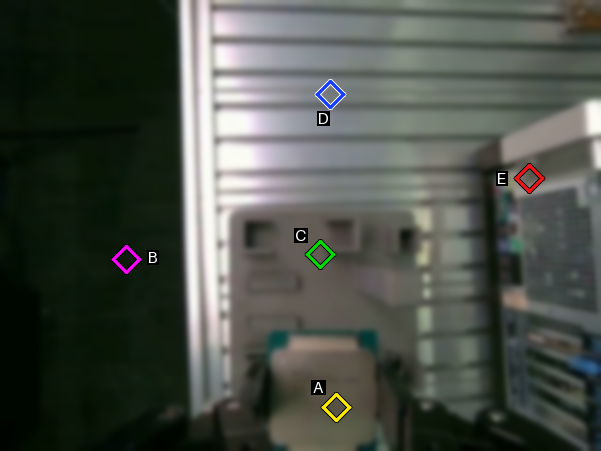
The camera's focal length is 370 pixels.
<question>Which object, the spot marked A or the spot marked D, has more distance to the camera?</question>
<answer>The farther one is the spot marked D.</answer>
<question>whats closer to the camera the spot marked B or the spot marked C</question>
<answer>Looks like the spot marked C.</answer>
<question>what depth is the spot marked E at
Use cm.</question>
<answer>Roughly 38.6cm.</answer>
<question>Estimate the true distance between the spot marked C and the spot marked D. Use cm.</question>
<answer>The distance is about 19.0cm.</answer>
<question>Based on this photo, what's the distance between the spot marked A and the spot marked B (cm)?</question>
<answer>About 118.4cm, straight-line.</answer>
